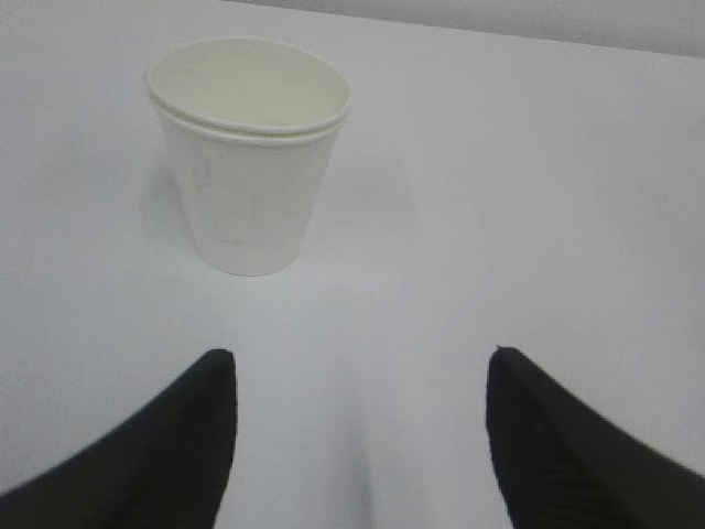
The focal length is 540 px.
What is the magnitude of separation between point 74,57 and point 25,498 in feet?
1.205

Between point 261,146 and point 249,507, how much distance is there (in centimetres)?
12.5

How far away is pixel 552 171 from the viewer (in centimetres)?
36.0

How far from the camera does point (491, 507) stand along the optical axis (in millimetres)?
197

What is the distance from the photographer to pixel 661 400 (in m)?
0.243

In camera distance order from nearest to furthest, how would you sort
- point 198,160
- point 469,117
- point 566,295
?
point 198,160
point 566,295
point 469,117

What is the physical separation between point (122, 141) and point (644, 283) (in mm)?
301

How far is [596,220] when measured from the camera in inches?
12.95

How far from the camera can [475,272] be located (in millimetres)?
282

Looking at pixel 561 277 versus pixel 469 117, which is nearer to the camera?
pixel 561 277

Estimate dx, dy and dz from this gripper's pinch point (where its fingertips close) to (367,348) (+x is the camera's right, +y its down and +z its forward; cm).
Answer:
(0.4, 1.3, 11.7)

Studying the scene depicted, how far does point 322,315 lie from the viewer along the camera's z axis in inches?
9.71

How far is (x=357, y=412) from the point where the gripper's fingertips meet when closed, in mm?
101

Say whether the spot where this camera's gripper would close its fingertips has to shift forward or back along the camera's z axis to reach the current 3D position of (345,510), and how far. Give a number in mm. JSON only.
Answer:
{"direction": "forward", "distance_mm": 68}

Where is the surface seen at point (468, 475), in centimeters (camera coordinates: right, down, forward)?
(4.3, 8.6, 20.4)

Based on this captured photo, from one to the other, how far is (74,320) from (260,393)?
83mm

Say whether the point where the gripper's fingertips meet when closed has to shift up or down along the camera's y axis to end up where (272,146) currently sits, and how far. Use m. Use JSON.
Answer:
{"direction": "up", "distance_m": 0.068}

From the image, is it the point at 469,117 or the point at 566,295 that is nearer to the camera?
the point at 566,295

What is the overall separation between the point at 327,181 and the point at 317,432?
15.4 centimetres

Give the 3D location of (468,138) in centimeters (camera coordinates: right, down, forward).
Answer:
(8.0, -7.4, 37.3)

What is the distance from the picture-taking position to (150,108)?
1.113 feet

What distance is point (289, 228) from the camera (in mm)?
241

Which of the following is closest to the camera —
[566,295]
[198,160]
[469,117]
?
[198,160]

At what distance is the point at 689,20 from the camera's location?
543 mm

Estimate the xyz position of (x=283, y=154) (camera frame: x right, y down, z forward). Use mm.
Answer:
(-26, -34, 202)

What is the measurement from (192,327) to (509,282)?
15.8 cm
